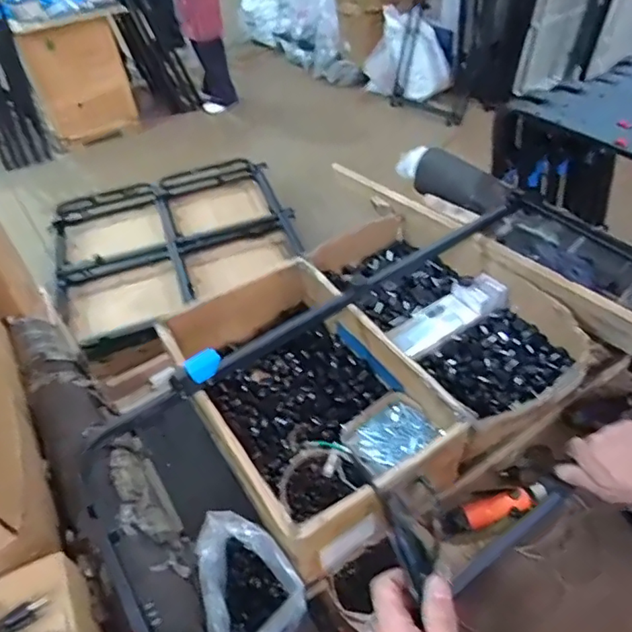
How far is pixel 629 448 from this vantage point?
0.609m

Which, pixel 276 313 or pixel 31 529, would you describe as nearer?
pixel 31 529

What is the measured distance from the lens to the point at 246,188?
275.0 cm

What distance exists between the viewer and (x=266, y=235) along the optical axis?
245.6cm

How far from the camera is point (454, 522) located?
92.3 centimetres

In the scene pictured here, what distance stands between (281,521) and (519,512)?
1.444 feet

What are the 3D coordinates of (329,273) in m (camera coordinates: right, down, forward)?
(0.034, -0.107, 1.317)

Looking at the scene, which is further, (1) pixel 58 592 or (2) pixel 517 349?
(2) pixel 517 349

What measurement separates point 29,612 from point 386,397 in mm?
647

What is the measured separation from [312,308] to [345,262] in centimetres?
19.8

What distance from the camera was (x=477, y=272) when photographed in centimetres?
118.8

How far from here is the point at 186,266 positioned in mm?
2318

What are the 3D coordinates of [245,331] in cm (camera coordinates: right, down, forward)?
(-14.8, 3.3, 110.9)

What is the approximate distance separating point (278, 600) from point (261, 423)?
1.088ft

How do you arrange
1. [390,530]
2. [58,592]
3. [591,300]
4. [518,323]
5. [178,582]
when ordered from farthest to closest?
[518,323] > [591,300] > [178,582] > [58,592] > [390,530]

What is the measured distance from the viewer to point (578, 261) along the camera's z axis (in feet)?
3.513

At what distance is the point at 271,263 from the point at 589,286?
5.010 feet

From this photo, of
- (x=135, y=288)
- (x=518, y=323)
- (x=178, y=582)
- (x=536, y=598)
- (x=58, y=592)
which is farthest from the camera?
(x=135, y=288)

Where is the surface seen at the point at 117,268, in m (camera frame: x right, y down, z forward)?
(-0.878, -0.210, 2.339)

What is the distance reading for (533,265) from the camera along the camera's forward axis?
3.514ft

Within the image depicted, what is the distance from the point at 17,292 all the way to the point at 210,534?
0.697 metres

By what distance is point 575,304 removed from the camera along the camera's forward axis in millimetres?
1047
